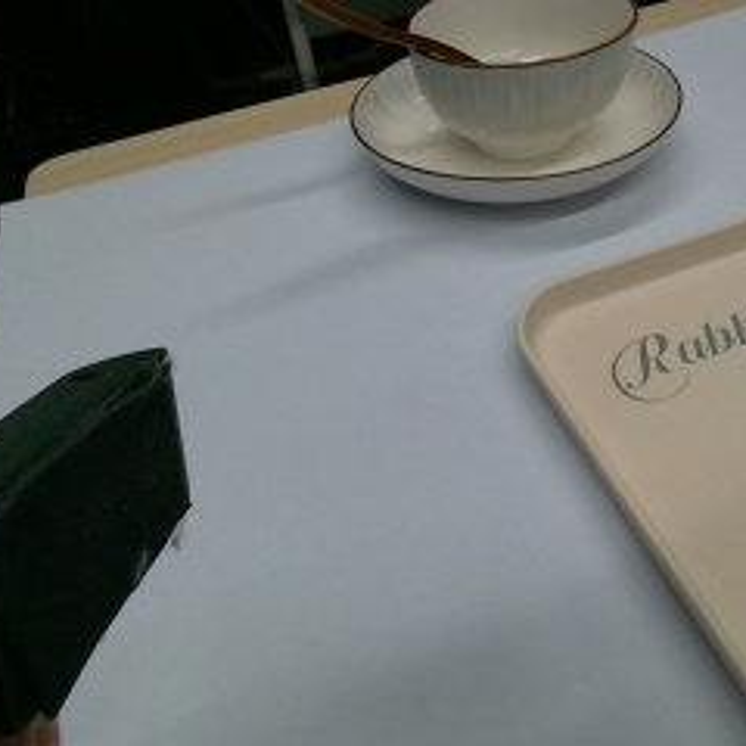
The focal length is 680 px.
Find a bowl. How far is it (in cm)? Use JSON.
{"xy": [514, 101], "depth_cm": 31.1}
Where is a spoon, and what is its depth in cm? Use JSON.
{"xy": [442, 48], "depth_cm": 31.9}
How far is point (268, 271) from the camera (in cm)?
33.1
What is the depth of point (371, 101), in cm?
39.3
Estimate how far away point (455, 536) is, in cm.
22.4
